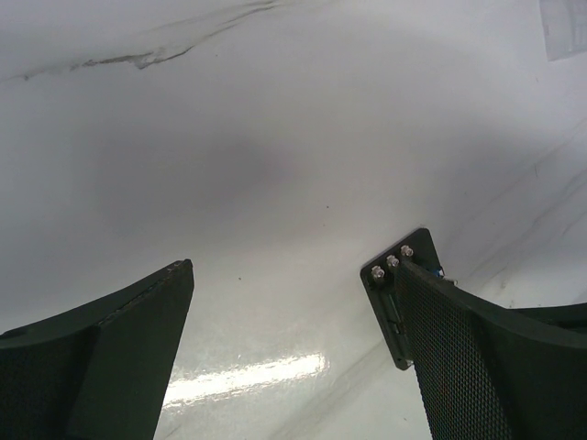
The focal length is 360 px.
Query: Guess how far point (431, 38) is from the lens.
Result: About 28.1 cm.
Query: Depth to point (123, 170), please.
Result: About 17.7 cm.
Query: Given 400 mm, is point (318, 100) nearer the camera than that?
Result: Yep.
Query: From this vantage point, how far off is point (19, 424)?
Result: About 6.8 cm.
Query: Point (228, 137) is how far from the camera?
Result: About 20.2 cm.
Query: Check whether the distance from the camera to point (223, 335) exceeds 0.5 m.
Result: Nope.
